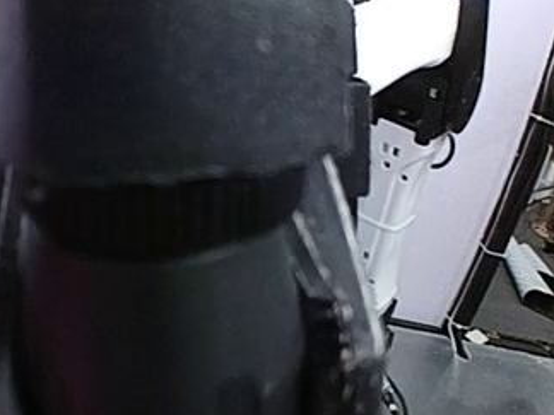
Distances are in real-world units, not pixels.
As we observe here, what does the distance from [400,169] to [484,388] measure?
0.451 meters

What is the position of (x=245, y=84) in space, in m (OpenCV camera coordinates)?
(-0.002, -0.008, 0.039)

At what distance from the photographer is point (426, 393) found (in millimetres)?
721

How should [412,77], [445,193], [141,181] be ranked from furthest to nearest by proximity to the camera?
[445,193]
[412,77]
[141,181]

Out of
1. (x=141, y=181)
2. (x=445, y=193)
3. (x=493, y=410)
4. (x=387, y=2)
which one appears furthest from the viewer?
(x=445, y=193)

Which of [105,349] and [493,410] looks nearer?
[105,349]

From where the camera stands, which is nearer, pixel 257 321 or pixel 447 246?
pixel 257 321

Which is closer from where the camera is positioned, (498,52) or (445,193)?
(498,52)

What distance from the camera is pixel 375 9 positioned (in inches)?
13.05

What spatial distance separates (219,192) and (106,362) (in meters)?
0.016

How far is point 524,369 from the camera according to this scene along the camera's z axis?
0.855 metres

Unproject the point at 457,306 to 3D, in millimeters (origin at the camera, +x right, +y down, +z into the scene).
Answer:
(280, 146, 869)

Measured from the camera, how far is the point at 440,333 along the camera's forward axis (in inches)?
34.86

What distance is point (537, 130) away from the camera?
75.5 cm

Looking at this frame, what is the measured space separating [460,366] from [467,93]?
50.4cm

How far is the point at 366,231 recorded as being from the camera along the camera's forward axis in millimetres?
516

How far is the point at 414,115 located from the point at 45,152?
44.0 cm

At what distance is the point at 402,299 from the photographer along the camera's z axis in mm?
869

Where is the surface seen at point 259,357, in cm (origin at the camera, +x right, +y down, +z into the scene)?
(-0.1, 1.2, 4.5)

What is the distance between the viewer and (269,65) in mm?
39

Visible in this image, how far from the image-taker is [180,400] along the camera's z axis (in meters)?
0.043

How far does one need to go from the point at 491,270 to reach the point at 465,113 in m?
0.460

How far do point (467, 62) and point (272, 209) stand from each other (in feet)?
1.360
